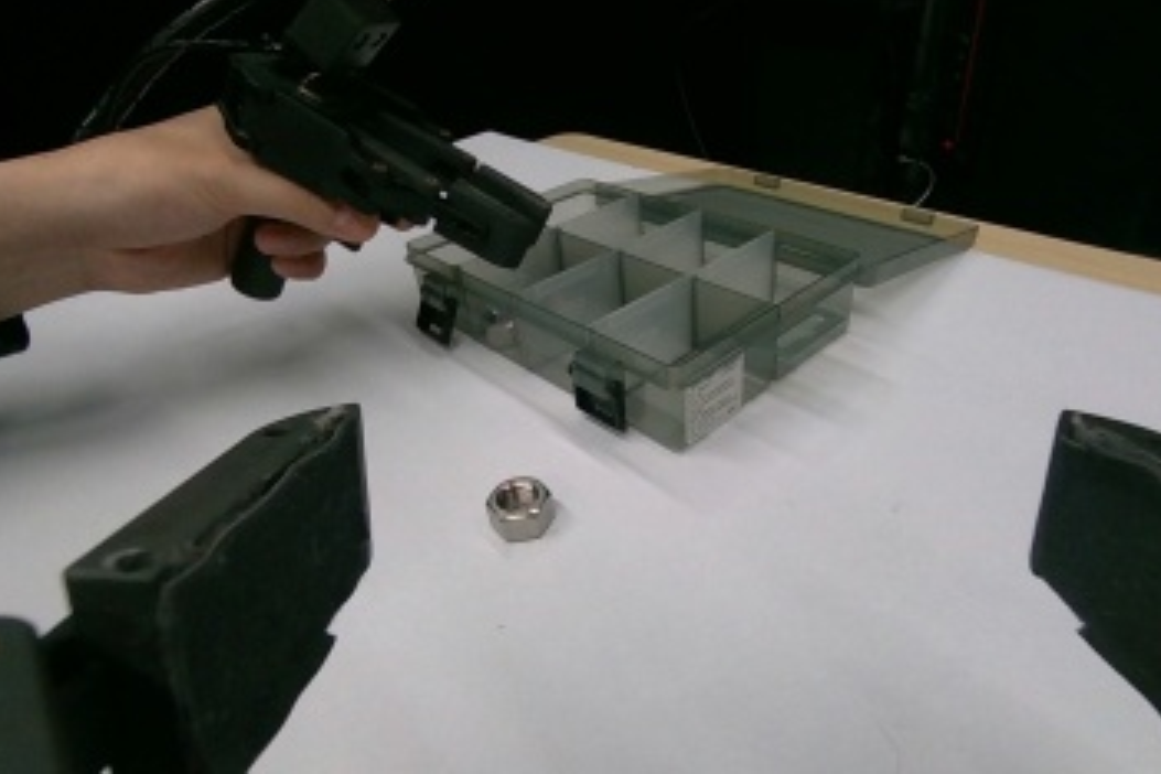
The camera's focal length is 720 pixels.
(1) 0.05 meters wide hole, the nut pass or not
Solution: yes
